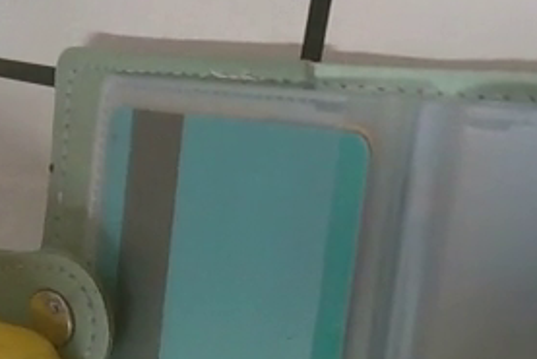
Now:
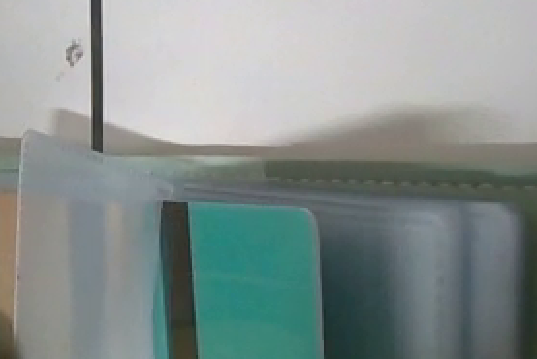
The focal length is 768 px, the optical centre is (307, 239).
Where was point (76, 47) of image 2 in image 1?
out of view
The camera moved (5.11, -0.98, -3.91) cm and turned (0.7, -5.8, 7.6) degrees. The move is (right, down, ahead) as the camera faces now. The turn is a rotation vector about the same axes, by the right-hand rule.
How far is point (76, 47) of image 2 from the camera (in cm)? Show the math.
Match in image 1: out of view, so can't triangulate
Estimated depth: about 15.6 cm
